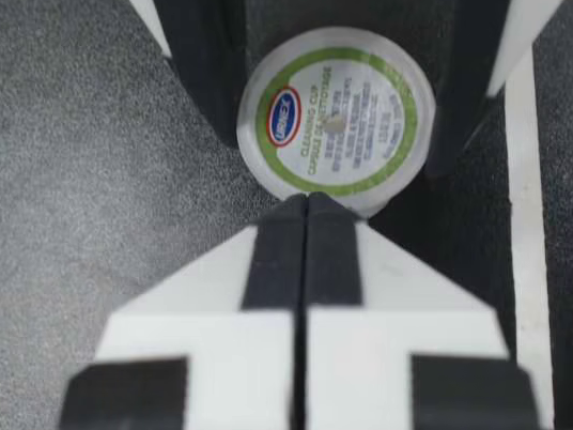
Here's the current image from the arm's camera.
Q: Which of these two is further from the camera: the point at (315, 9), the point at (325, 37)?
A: the point at (315, 9)
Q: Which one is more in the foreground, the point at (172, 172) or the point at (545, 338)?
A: the point at (545, 338)
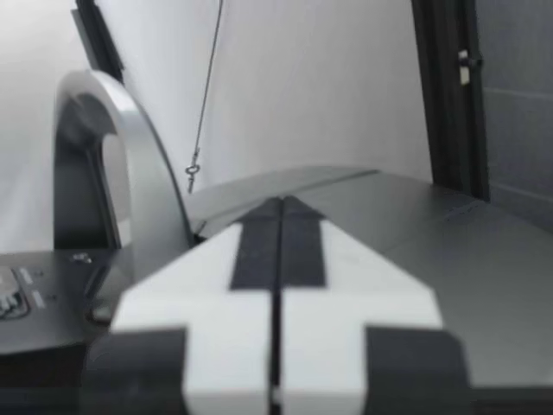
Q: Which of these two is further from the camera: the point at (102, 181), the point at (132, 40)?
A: the point at (132, 40)
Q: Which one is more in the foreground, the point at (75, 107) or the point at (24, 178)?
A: the point at (75, 107)
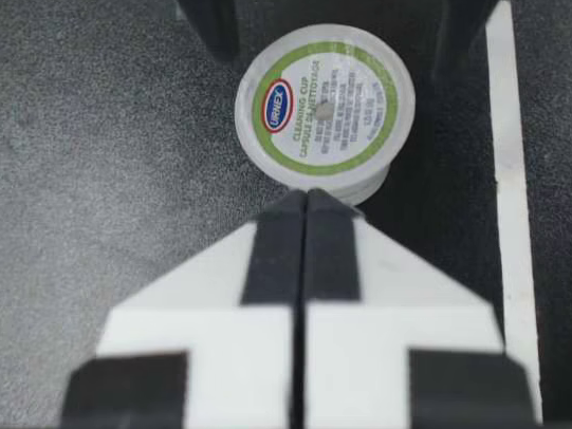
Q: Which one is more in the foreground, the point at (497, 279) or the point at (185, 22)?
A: the point at (497, 279)
